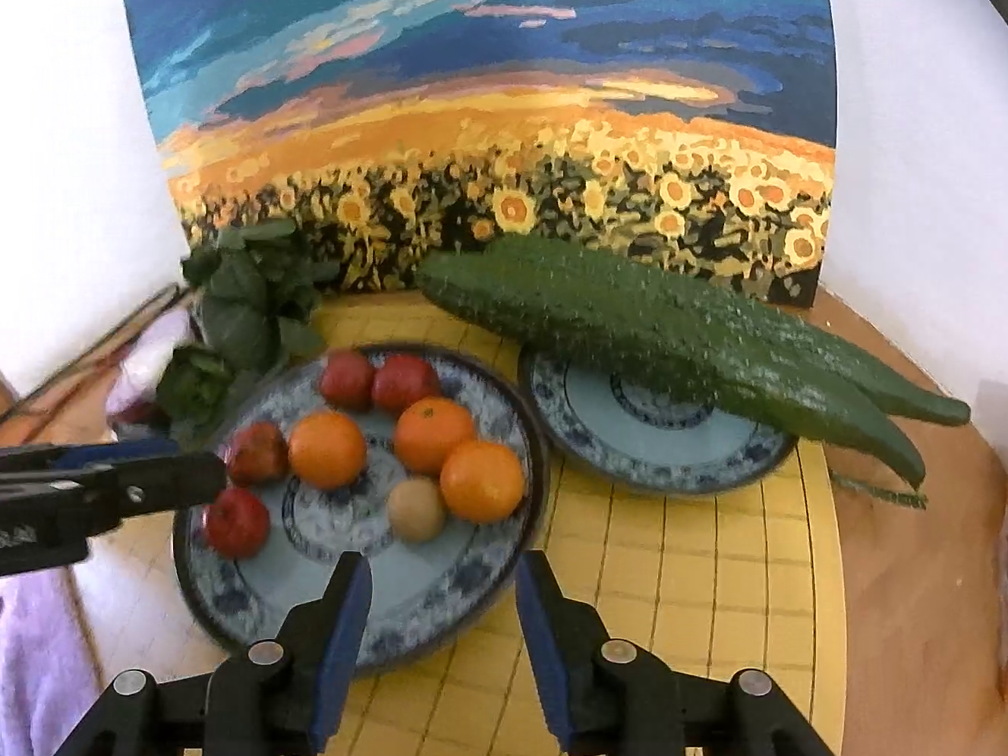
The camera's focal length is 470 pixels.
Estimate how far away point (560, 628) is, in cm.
8.6
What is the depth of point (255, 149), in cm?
26.8
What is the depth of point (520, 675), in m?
0.149
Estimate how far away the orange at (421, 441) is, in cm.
19.1
